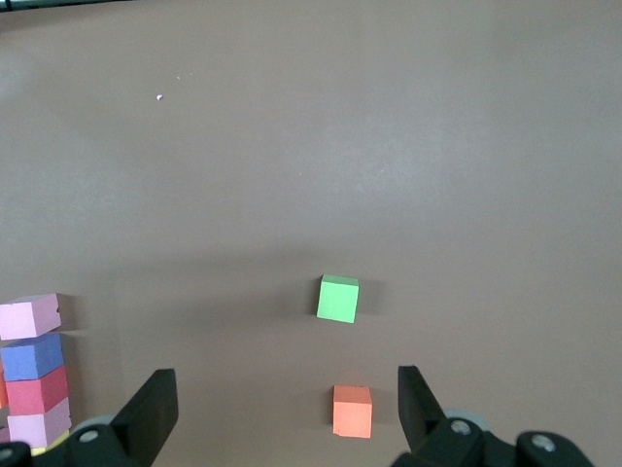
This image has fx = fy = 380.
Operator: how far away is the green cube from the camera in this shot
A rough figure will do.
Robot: Approximately 0.60 m.
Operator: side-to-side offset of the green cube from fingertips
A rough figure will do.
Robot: Looks like 0.05 m to the right.
